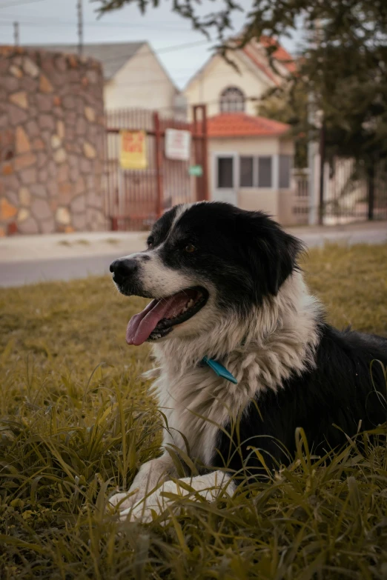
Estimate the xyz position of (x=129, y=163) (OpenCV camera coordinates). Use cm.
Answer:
(-183, -361, 1781)

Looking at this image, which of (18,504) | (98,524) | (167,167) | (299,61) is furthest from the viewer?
(167,167)

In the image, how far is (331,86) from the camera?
738 centimetres

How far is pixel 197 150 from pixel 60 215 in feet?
20.8

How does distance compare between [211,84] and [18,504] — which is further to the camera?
[211,84]

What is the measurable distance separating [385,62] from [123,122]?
1273cm

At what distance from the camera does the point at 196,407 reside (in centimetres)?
282

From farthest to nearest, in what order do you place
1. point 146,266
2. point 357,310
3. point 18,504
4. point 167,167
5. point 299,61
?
point 167,167, point 299,61, point 357,310, point 146,266, point 18,504

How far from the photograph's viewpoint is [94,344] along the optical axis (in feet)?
17.6

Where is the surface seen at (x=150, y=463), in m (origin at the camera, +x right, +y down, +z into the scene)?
(-0.18, 0.75, 2.69)

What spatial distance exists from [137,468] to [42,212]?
13035mm

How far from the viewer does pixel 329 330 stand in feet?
10.00

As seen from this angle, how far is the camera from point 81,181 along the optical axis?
52.5 feet

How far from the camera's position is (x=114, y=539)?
6.73 ft

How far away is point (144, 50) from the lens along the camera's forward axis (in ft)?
123

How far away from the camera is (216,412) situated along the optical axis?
2.73 meters

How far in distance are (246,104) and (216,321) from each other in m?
38.3

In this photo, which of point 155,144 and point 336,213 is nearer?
point 155,144

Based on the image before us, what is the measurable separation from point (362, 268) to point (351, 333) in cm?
506

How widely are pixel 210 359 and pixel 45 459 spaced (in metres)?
0.87

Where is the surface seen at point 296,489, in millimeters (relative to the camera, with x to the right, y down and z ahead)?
(380, 734, 2301)

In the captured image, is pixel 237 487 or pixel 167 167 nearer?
pixel 237 487

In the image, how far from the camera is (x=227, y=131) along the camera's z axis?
27047 mm
